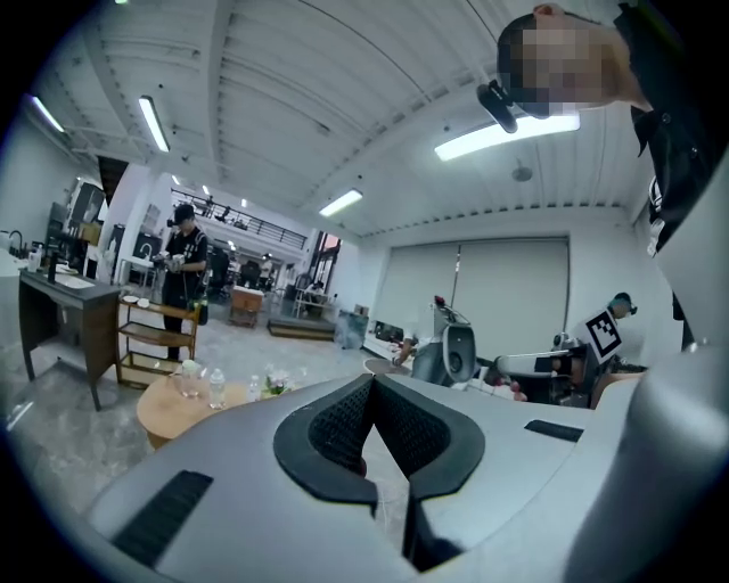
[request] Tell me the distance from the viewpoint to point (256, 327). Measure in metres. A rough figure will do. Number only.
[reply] 3.2
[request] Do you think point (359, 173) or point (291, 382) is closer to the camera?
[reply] point (291, 382)
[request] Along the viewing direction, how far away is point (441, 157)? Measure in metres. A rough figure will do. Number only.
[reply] 1.2
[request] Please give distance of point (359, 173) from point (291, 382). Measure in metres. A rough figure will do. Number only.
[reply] 2.5
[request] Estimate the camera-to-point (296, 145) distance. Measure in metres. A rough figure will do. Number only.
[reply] 1.7
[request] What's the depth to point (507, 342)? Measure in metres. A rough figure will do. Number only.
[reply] 2.0
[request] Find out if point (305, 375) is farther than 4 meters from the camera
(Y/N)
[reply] N.
